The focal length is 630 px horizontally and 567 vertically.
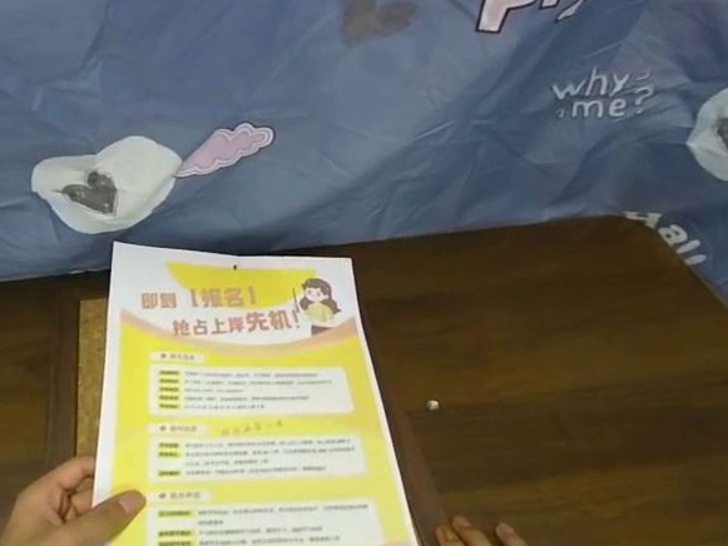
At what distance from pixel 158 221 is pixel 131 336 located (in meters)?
0.163

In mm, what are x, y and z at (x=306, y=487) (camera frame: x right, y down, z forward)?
(-41, 162, 451)

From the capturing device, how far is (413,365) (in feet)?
2.024

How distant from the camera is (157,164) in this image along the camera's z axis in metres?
0.461

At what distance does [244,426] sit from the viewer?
0.465 meters

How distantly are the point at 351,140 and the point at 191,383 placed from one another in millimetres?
258

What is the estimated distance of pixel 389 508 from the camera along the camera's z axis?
17.88 inches

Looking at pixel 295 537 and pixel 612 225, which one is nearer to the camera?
pixel 295 537

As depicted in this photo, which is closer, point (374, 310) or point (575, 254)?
point (374, 310)

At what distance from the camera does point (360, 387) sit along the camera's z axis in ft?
1.647

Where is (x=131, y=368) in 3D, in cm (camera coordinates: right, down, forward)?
(-16.8, 8.0, 44.7)

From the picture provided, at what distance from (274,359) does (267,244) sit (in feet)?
0.583

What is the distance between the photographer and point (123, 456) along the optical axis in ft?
1.371

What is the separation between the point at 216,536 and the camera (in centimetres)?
41.1

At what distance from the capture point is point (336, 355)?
20.43 inches

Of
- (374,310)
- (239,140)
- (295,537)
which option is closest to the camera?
(295,537)

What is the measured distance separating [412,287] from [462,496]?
0.754 feet

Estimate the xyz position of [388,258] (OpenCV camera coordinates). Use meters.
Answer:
(0.025, -0.018, 0.719)

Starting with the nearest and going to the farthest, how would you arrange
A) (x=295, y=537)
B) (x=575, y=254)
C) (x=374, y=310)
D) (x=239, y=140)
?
1. (x=295, y=537)
2. (x=239, y=140)
3. (x=374, y=310)
4. (x=575, y=254)

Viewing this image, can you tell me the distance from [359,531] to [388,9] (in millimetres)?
398

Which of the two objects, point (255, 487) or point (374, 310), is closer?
point (255, 487)

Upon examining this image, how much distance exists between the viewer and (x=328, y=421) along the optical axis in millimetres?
486

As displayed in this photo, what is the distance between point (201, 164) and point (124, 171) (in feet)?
0.257
